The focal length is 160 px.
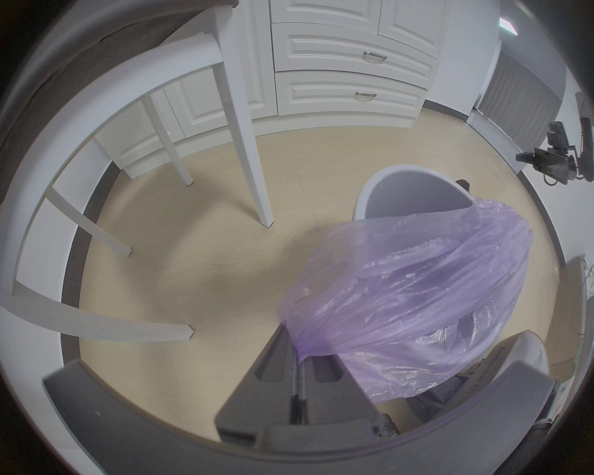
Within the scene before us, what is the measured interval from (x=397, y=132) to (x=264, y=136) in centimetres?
70.3

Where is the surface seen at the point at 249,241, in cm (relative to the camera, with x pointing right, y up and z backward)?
(-12.0, -0.9, -39.6)

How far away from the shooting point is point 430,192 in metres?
0.189

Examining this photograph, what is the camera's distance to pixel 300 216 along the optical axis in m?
0.429

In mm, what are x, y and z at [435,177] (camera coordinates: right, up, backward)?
(194, 84, -172)

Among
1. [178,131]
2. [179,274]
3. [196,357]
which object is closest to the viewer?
[196,357]

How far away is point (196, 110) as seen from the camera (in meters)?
0.445

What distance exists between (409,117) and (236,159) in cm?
94.5

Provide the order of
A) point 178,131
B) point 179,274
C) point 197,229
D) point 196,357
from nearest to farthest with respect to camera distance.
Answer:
point 196,357 → point 179,274 → point 197,229 → point 178,131

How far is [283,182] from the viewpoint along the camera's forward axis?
493mm

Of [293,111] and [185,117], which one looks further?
[293,111]

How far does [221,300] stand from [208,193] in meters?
0.352

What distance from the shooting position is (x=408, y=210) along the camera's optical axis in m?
0.228

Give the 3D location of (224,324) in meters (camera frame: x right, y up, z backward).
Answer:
(-0.156, -0.187, -0.304)

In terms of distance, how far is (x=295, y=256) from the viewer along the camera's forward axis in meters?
0.377

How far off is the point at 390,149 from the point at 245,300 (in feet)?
2.606

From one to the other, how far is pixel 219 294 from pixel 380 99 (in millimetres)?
993

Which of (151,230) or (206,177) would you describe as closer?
(151,230)

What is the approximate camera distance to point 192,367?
25.2cm

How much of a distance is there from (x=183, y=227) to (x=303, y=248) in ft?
1.193

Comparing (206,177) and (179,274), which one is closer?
(179,274)

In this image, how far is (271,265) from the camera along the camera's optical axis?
14.43 inches

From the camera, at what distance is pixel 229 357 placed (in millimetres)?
270
